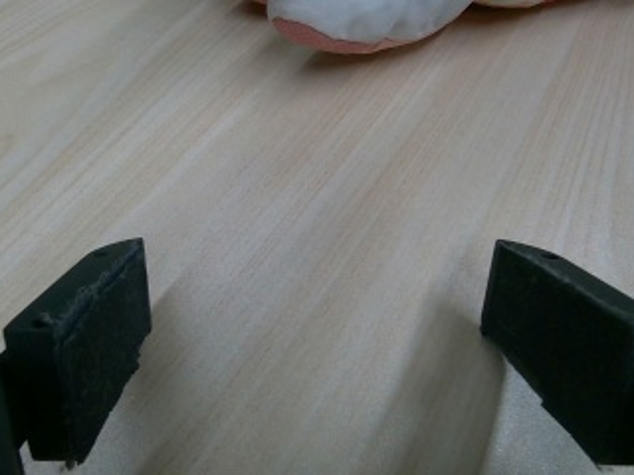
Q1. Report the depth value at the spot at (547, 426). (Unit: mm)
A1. 100 mm, roughly.

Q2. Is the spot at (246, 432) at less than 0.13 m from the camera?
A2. Yes

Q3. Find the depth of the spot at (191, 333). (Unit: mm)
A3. Looks like 102 mm.

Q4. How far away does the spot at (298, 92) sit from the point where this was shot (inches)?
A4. 5.5 in.

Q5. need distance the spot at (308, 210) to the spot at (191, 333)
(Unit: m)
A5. It's about 0.045 m.

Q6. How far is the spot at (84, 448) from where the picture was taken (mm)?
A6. Somewhere near 62 mm.

